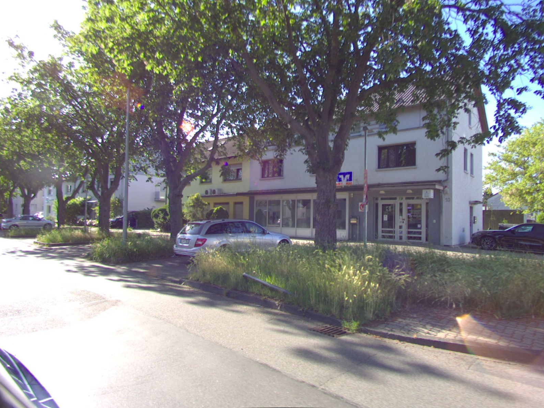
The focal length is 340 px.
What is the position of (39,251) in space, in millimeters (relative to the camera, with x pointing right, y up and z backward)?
(-9688, -1941, -14659)

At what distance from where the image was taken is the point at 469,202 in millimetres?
19430

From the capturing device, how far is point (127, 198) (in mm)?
39195

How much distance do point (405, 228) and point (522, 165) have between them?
77.6ft

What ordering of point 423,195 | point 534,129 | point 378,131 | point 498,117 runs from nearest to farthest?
point 498,117 → point 378,131 → point 423,195 → point 534,129

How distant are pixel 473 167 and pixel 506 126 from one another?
15.1 m

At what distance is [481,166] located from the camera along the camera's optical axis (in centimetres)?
2302

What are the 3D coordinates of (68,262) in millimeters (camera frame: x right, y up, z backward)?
(-6648, -1859, -11475)

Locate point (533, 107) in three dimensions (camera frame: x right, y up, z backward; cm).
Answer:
(602, 214, -750)

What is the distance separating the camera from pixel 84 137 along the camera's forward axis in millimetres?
17746

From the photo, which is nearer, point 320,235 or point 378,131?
point 320,235

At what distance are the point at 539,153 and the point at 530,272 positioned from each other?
30.8m

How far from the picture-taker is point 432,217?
16.9m

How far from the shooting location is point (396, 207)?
728 inches

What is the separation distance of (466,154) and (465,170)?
42.1 inches

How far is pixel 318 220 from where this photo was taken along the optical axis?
29.3 feet

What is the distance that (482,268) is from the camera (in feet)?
21.7

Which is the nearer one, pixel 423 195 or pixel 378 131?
pixel 378 131

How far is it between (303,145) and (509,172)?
110 ft

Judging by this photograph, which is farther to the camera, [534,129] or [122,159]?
[534,129]

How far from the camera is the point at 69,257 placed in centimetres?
1278

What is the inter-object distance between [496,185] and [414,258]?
35.0 m

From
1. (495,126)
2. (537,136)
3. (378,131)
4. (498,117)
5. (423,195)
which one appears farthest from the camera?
(537,136)
